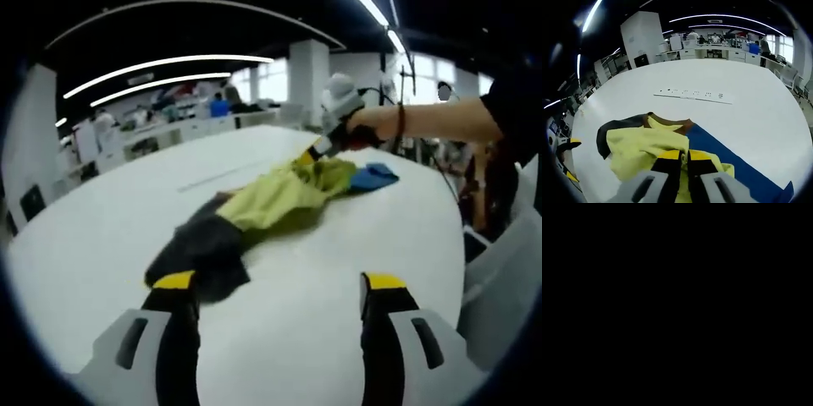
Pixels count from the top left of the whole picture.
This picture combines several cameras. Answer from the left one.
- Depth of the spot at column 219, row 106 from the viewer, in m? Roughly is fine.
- ~2.28 m
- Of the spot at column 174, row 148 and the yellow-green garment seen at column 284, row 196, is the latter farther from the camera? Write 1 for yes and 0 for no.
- 0
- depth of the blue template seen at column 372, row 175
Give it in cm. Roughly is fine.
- ~45 cm
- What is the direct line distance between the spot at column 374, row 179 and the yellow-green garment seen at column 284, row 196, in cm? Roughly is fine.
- ~30 cm
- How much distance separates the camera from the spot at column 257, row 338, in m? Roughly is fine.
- ~0.13 m
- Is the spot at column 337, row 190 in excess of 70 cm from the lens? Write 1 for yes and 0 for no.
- 0
